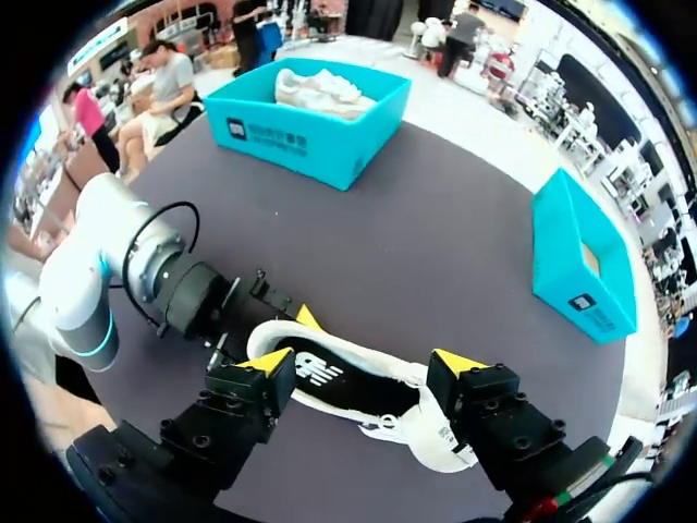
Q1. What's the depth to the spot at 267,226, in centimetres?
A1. 34.6 centimetres

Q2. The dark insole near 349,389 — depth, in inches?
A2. 9.0 inches

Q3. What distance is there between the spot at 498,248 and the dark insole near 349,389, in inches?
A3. 14.4 inches

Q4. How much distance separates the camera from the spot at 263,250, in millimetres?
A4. 328 millimetres

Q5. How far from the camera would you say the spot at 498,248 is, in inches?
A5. 15.5 inches

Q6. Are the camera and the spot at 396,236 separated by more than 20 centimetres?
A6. yes

